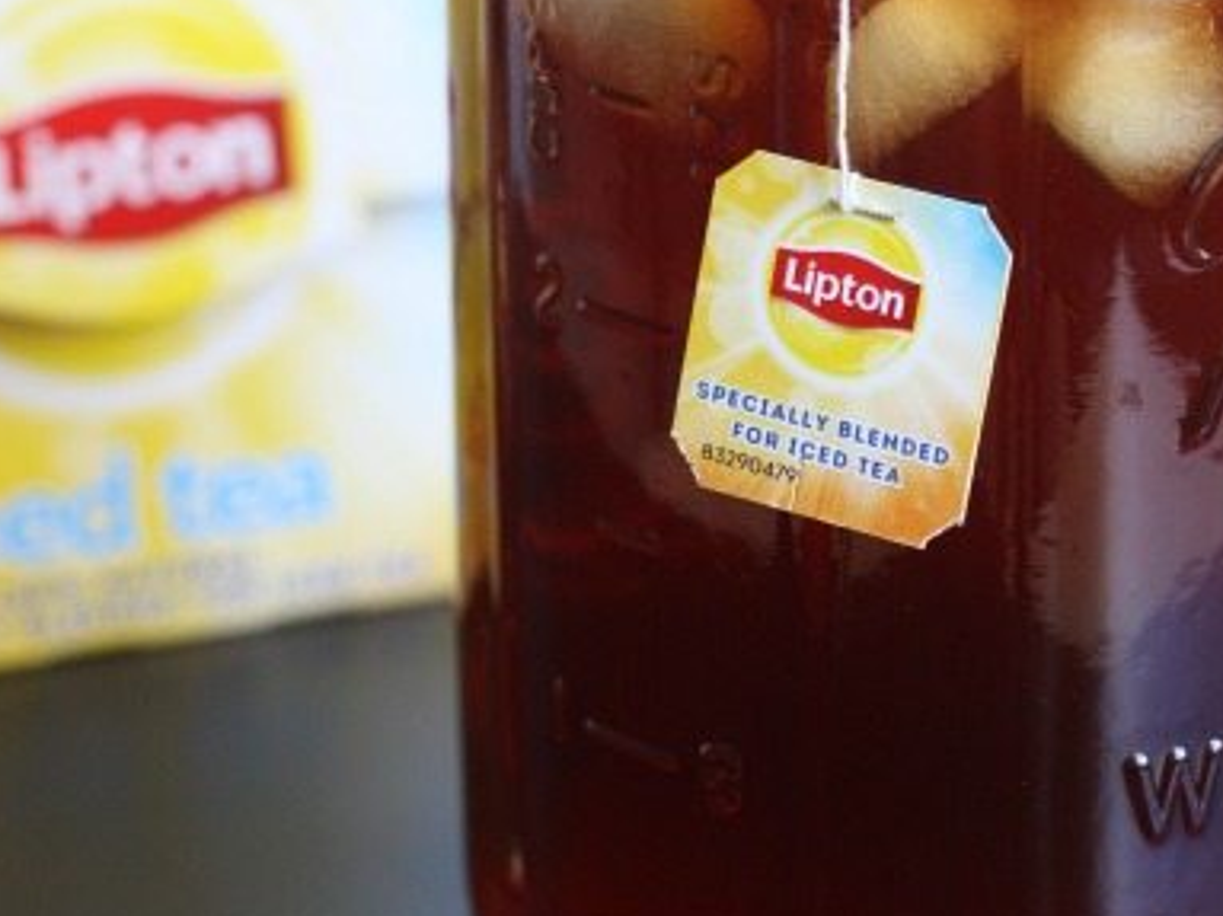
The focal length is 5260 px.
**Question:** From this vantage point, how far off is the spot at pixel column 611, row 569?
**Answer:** 52.4 centimetres.

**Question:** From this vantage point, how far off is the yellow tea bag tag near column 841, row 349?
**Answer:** 49.1 centimetres.

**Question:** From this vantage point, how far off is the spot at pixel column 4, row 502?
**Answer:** 64.4 centimetres.

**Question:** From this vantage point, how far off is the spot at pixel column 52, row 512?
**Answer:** 64.6 centimetres.

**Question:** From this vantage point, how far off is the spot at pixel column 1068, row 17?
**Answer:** 48.9 centimetres.

